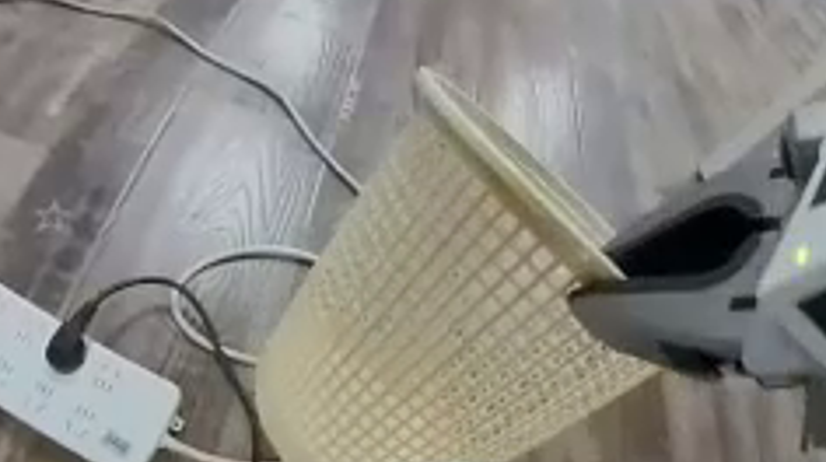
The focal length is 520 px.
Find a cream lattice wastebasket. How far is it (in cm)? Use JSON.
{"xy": [428, 341], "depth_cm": 25.2}
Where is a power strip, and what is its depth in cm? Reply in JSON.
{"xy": [110, 411], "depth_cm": 38.5}
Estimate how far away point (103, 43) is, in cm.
60.8
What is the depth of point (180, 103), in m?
0.610
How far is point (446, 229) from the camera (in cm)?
23.4
